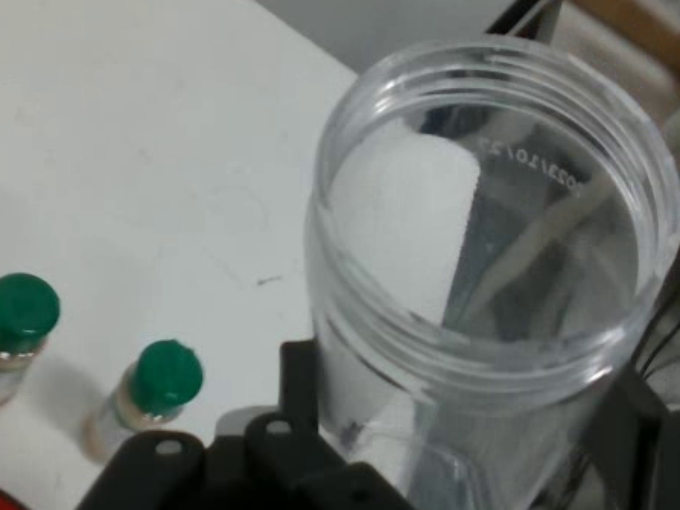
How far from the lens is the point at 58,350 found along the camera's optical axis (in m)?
0.55

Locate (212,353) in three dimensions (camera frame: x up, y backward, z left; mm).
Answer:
(-66, -609, 85)

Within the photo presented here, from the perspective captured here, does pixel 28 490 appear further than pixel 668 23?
No

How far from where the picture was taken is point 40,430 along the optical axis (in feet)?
1.72

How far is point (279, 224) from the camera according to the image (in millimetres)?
698

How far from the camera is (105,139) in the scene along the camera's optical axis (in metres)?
0.65

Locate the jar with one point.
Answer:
(492, 299)

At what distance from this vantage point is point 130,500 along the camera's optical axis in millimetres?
124

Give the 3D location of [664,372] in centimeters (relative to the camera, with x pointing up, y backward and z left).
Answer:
(-20.3, -161.4, -55.6)

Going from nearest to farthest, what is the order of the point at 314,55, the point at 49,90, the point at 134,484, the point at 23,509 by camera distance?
the point at 134,484 → the point at 23,509 → the point at 49,90 → the point at 314,55

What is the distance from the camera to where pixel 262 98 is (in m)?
0.76

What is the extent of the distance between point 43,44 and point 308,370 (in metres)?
0.56

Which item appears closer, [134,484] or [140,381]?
[134,484]

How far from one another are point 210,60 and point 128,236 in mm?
196

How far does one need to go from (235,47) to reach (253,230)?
17.9cm

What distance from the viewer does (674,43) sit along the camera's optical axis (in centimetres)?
129.4

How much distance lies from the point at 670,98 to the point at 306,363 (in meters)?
1.22

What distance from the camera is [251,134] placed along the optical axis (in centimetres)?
73.0
